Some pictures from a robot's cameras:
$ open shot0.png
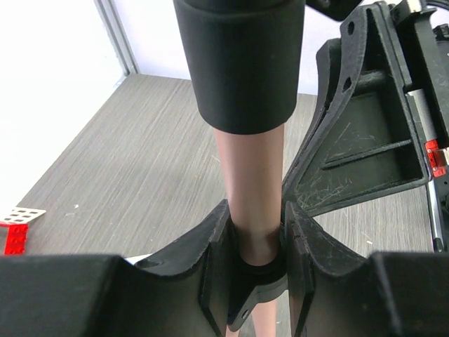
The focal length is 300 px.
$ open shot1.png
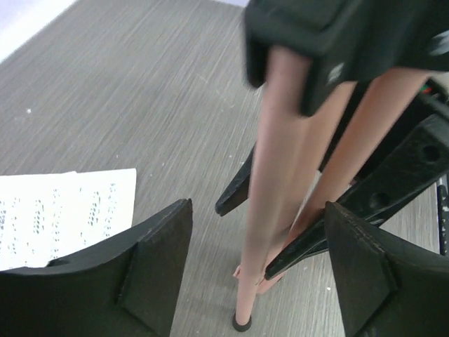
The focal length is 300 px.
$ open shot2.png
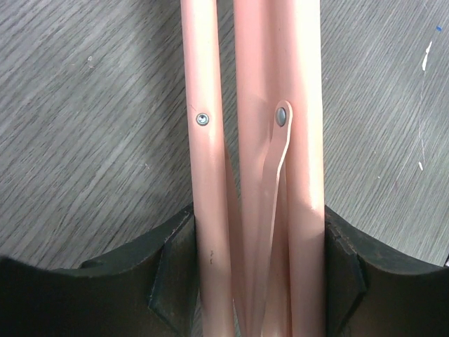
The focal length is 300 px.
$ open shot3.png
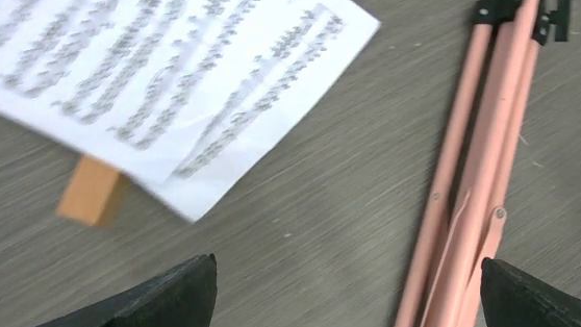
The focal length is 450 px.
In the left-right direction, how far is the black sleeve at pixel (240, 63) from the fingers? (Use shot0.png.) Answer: Probably 0.3 cm left.
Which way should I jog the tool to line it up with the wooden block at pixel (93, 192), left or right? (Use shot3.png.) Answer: Left!
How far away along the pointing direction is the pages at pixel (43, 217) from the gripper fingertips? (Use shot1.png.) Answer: 10.1 cm more.
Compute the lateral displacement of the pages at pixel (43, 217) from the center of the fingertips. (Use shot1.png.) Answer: It's 25.5 cm left.
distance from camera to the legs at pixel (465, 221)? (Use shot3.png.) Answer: Roughly 29.8 cm from the viewpoint.
